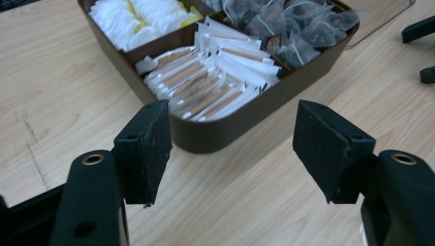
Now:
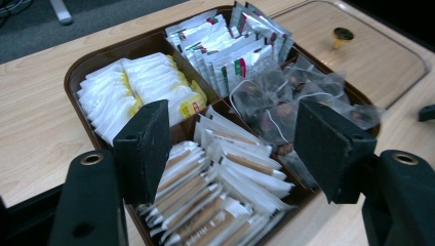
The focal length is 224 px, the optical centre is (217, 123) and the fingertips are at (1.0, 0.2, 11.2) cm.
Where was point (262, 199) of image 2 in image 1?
[253, 77]
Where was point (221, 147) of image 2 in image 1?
[217, 43]
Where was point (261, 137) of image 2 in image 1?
[251, 35]
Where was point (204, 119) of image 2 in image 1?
[202, 26]
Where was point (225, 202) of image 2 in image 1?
[221, 79]
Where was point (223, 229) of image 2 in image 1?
[220, 96]
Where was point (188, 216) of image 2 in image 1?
[189, 88]
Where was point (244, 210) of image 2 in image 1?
[238, 84]
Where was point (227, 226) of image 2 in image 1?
[223, 93]
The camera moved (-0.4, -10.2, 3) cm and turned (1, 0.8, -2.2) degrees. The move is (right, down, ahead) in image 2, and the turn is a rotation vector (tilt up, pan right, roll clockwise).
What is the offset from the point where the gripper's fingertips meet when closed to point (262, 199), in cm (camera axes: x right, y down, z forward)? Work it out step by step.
Match in image 1: (253, 77)
Lens distortion: small
With the camera's turn undone = (253, 77) rotated by (-1, -0.8, 2.2) degrees = (251, 83)
Disparity in y = 83 - 199 = -116 px
Pixels from centre = 83 - 123 = -40 px
Depth = (focal length × move down - pixels from centre × move ahead) / disparity = (224 × (-10.2) - (-40) × 3) / (-116) = (-2284.8 - (-120)) / (-116) = -2164.8 / (-116) = 18.7 cm
Right of the camera = (x - centre x) × depth / focal length = (262 - 217) × 18.7 / 224 = 3.8 cm
Down from the camera = (y - centre y) × depth / focal length = (199 - 123) × 18.7 / 224 = 6.3 cm
From the fingertips = (right, down, depth) - fingertips = (3.8, 6.3, 18.7) - (1.0, 0.2, 11.2) = (2.8, 6.1, 7.5) cm
Would closing now pinch that exact spot? no
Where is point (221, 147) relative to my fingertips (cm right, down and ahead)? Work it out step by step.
Match in image 1: (217, 43)
Lens distortion: small
With the camera's turn undone = (217, 43) rotated by (-1, -0.8, 2.2) degrees = (217, 47)
Disparity in y = 47 - 147 = -100 px
Pixels from centre = 47 - 123 = -76 px
Depth = (focal length × move down - pixels from centre × move ahead) / disparity = (224 × (-10.2) - (-76) × 3) / (-100) = (-2284.8 - (-228)) / (-100) = -2056.8 / (-100) = 20.6 cm
Right of the camera = (x - centre x) × depth / focal length = (221 - 217) × 20.6 / 224 = 0.4 cm
Down from the camera = (y - centre y) × depth / focal length = (147 - 123) × 20.6 / 224 = 2.2 cm
From the fingertips = (right, down, depth) - fingertips = (0.4, 2.2, 20.6) - (1.0, 0.2, 11.2) = (-0.6, 2.0, 9.4) cm
Would closing now pinch that exact spot? no
